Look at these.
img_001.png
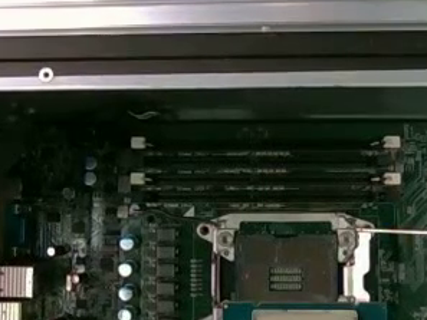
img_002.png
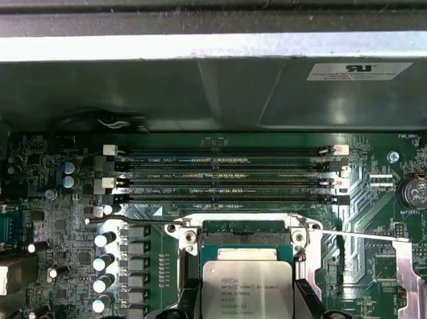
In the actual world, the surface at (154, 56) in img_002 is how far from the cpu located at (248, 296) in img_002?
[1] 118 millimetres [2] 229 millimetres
1

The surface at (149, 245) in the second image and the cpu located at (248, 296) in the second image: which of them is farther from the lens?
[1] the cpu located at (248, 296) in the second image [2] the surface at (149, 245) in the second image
2

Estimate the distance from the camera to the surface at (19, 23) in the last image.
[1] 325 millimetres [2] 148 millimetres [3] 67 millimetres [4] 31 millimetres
3

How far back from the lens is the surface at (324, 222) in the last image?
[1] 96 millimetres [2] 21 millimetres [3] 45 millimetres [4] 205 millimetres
4

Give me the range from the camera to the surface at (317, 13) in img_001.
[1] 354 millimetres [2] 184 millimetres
1

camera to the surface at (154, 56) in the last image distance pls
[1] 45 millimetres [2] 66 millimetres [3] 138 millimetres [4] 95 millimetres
2

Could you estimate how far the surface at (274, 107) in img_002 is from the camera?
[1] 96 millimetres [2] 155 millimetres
2

